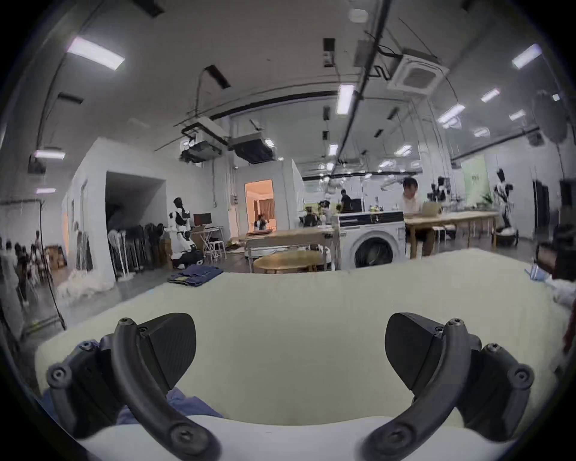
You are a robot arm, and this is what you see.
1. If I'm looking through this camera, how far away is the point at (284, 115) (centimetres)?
617 cm
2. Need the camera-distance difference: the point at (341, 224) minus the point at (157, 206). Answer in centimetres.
-272 cm
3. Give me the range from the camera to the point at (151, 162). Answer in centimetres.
340 cm
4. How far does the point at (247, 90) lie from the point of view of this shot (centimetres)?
384 cm
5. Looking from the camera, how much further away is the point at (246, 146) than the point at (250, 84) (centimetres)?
129 cm
